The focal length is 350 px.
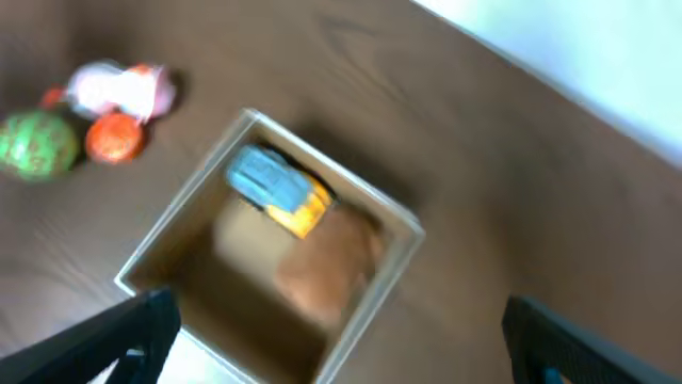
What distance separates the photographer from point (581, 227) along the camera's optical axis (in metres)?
0.41

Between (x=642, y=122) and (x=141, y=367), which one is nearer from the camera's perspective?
(x=141, y=367)

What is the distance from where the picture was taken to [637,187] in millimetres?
424

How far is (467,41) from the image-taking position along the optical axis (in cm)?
46.2

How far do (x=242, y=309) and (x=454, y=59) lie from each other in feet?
1.34

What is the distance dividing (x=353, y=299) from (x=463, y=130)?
25.4 centimetres

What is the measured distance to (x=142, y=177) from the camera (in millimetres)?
411

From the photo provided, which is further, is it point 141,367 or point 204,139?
point 204,139

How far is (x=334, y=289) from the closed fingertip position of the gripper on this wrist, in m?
0.22

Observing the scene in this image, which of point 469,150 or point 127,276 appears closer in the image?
point 127,276

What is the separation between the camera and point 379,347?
1.242 ft

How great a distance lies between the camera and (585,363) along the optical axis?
0.218 feet

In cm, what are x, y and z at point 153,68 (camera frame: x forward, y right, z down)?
(39.9, -21.4, -14.1)

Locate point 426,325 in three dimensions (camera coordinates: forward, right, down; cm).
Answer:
(38.4, 9.9, 15.1)

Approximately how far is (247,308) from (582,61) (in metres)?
0.50

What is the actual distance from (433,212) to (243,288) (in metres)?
0.23

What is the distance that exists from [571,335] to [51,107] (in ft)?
1.82

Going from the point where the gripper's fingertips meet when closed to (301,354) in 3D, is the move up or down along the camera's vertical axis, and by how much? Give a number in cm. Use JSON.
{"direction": "down", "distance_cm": 14.2}

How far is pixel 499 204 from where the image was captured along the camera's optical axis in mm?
415

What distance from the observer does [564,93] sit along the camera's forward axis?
0.45 metres

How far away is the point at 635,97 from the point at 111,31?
0.68 meters

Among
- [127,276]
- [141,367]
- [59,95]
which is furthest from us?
[59,95]

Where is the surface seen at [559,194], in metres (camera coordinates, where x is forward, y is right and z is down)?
(0.420, 0.272, 0.005)

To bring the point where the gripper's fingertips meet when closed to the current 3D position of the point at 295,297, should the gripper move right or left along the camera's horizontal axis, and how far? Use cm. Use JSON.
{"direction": "left", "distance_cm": 3.8}

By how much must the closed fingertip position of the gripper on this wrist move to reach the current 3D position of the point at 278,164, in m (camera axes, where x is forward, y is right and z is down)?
(0.252, -0.059, -0.061)

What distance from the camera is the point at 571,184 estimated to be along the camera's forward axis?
42.3cm

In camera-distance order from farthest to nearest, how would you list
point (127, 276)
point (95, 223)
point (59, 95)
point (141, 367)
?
point (59, 95), point (95, 223), point (127, 276), point (141, 367)
